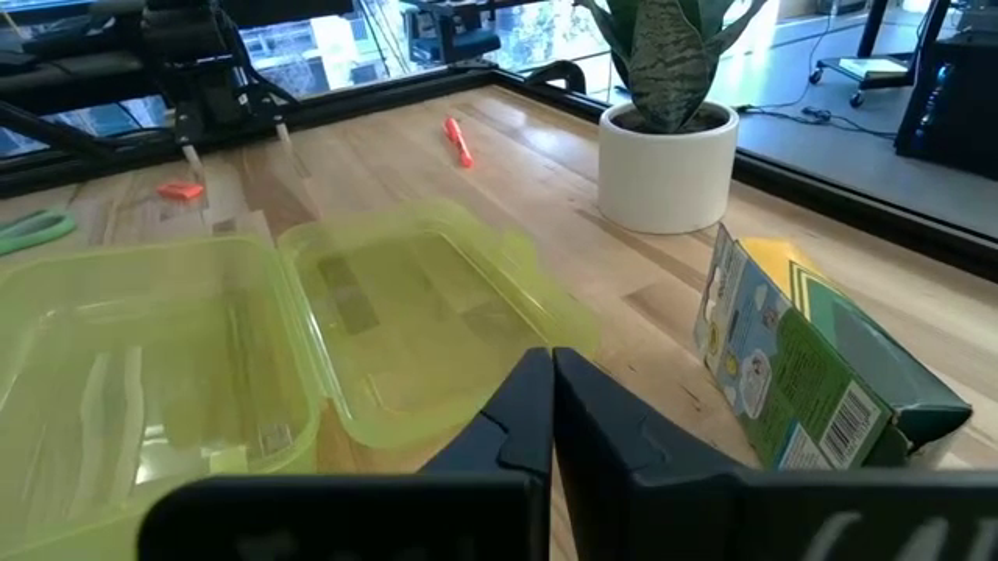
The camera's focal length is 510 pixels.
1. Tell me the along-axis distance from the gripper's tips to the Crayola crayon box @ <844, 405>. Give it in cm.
Close to 4.0 centimetres.
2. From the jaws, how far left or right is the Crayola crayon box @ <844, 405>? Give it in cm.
I'd say 9.7 centimetres to the right.
